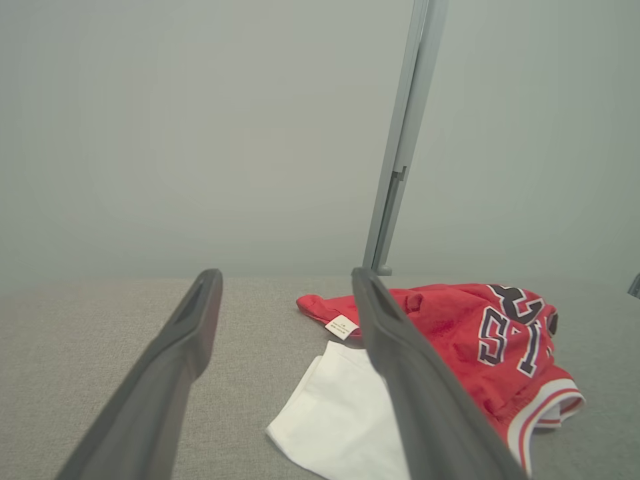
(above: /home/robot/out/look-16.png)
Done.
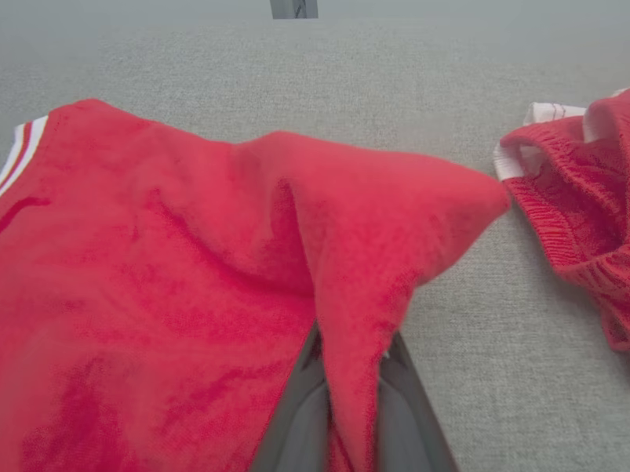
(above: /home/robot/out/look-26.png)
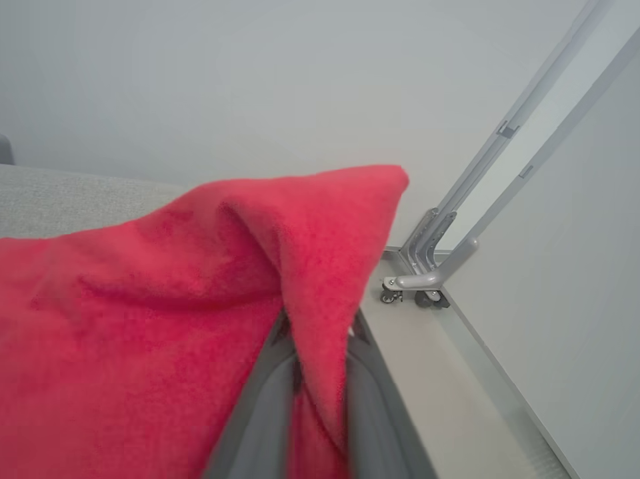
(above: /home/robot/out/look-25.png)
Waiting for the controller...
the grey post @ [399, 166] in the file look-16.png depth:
31.4 inches
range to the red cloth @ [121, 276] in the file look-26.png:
5.9 inches
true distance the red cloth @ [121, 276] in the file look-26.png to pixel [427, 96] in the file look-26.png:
8.0 inches
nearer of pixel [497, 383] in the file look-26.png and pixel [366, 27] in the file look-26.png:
Pixel [497, 383] in the file look-26.png
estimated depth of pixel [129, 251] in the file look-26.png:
6.2 inches
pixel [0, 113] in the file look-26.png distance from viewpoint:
10.5 inches
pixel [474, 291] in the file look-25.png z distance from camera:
31.6 inches
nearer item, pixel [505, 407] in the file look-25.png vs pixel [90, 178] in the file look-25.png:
Pixel [90, 178] in the file look-25.png
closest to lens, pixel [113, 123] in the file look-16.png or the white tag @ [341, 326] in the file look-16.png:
The white tag @ [341, 326] in the file look-16.png
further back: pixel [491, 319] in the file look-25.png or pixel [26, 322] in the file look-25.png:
Pixel [491, 319] in the file look-25.png
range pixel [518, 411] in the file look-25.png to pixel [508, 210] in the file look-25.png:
18.6 inches
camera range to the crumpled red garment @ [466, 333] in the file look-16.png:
12.1 inches
